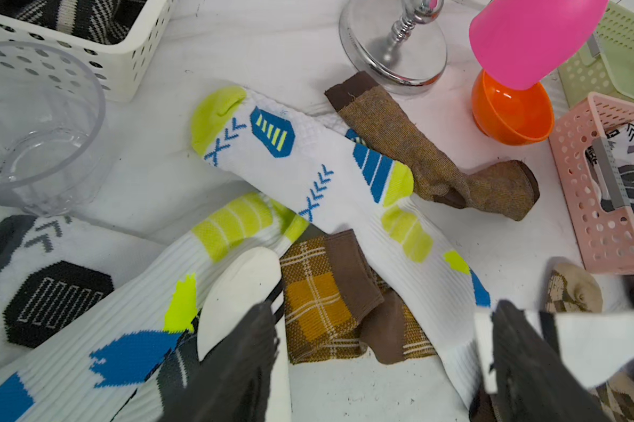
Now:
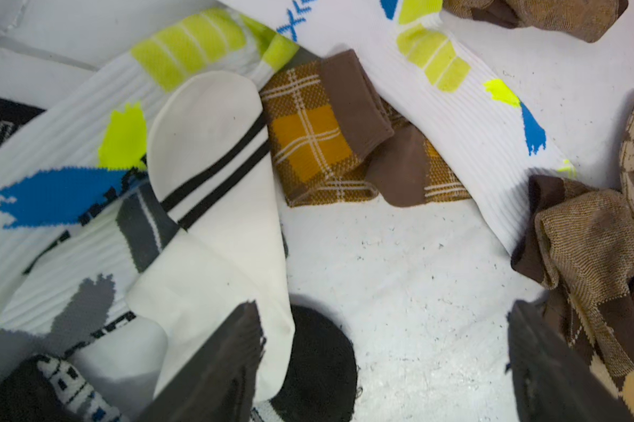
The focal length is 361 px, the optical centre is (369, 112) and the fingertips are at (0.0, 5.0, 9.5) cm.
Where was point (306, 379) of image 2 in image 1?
out of view
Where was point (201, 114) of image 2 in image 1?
[238, 282]
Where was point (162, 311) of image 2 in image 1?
out of view
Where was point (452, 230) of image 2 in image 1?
[421, 385]
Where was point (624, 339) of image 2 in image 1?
out of view
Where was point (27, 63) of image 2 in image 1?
[100, 234]
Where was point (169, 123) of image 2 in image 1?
[217, 291]
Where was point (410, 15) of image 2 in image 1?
[390, 199]
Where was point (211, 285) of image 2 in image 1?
out of view
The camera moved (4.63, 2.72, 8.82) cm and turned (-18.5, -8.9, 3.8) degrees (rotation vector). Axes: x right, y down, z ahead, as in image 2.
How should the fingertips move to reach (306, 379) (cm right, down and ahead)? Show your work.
Match in image 1: out of view, so can't triangulate
Estimated depth ~ 19.6 cm
Right of the camera ~ -3.5 cm
Down from the camera ~ 13.6 cm
From the fingertips = (right, down, depth) - fingertips = (-3.5, 13.6, 19.6) - (0.0, 5.0, 9.5) = (-3.5, 8.6, 10.1) cm
Between the fingers? no
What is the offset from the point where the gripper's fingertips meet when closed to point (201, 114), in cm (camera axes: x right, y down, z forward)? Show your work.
Match in image 1: (238, 282)
Lens distortion: small
Corrected for the turn = (238, 282) rotated by (18.5, 8.9, -3.8) degrees = (314, 156)
Shift in x = 314 - 201 = 113 px
Pixels from centre = 314 - 369 = -55 px
Depth = (focal length * move right - pixels from centre * move ahead) / shift = (361 * 4.63 - (-55) * 8.82) / 113 = (1671.43 - (-485.1)) / 113 = 2156.53 / 113 = 19.1 cm
Right of the camera = (x - centre x) * depth / focal length = (201 - 369) * 19.1 / 361 = -8.9 cm
Down from the camera = (y - centre y) * depth / focal length = (114 - 112) * 19.1 / 361 = 0.1 cm
From the fingertips = (right, down, depth) - fingertips = (-8.9, 0.1, 19.1) - (0.0, 5.0, 9.5) = (-8.9, -4.9, 9.6) cm
Between the fingers? no
